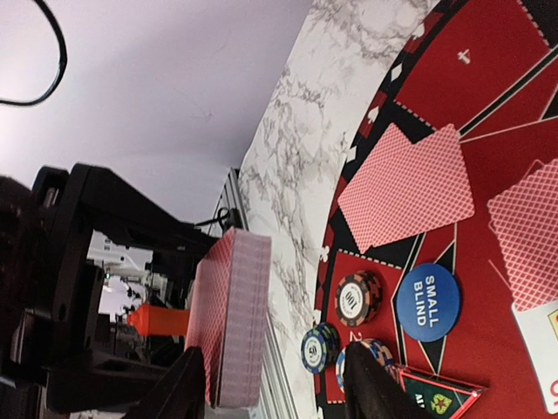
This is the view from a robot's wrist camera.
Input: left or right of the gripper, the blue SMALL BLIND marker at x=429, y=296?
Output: right
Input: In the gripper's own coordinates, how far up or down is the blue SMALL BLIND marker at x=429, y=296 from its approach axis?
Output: 3.0cm down
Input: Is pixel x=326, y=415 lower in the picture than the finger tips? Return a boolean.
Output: true
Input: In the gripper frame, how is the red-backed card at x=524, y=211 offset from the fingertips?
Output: 12.8cm to the right; 3.5cm up; 4.1cm forward
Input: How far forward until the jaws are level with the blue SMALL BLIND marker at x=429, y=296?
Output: approximately 5.8cm
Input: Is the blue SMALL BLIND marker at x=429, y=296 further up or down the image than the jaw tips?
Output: up
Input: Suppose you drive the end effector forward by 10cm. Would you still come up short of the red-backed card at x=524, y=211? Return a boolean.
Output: false
